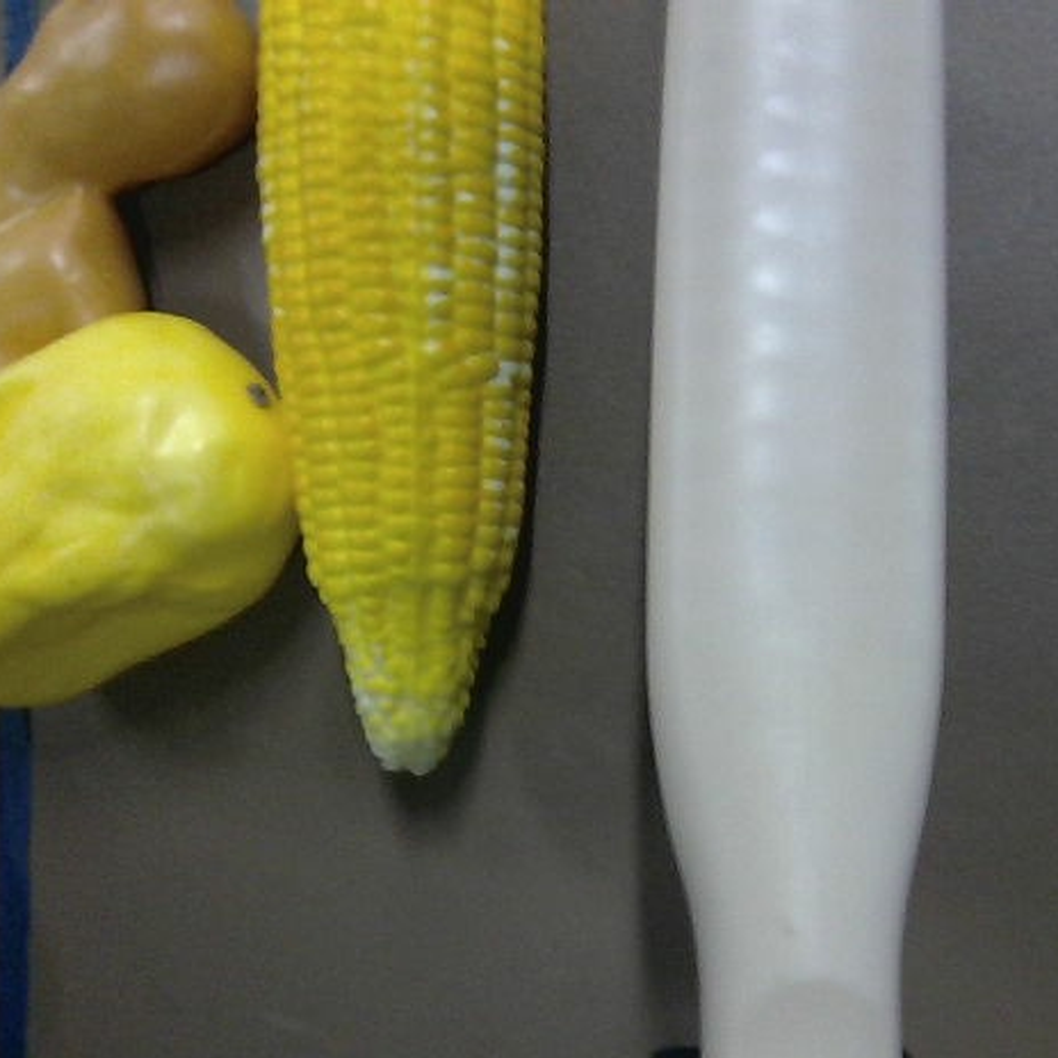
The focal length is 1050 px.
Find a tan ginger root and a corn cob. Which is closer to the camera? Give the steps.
Tan ginger root: at (128, 92), depth ≈ 22.0 cm
Corn cob: at (397, 103), depth ≈ 18.5 cm
Depths: 18.5 < 22.0
Closer to the camera: corn cob
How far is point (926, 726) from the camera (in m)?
0.129
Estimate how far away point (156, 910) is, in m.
0.237
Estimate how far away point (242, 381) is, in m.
0.199
